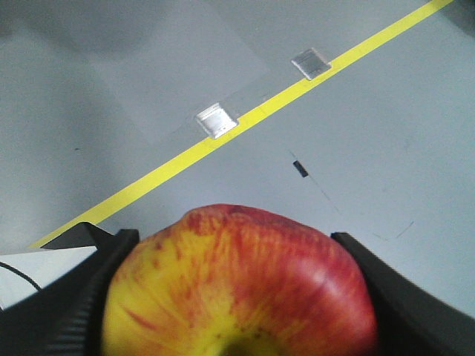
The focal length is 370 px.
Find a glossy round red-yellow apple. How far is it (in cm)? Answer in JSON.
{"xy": [236, 279], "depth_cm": 8.5}
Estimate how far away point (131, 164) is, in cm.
119.6
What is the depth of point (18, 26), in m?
1.417
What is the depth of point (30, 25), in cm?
142.0
